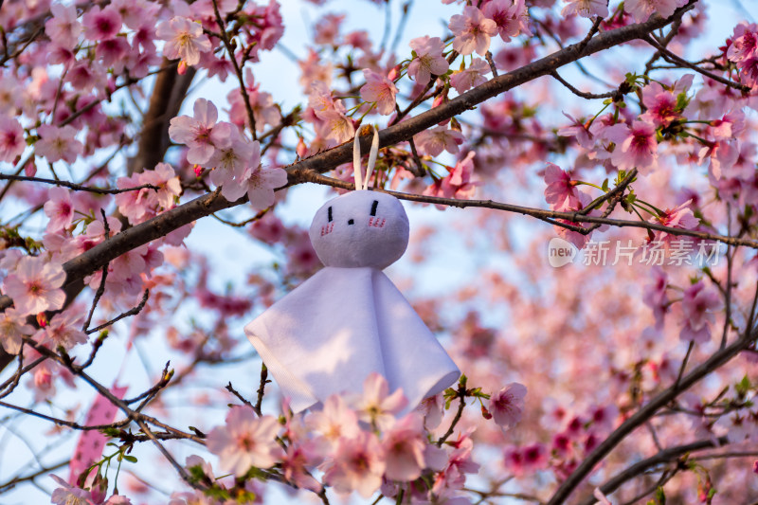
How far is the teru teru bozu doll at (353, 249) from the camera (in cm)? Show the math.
Opposite edges: (356, 132), (441, 392)
Actual size ≈ 14.3 cm
Apparent size = √((441 − 356)² + (392 − 132)²) = 274 px
Focal length ≈ 2090 px
Depth = focal length × actual size ÷ apparent size = 2090 × 14.3 ÷ 274 = 109.1 cm
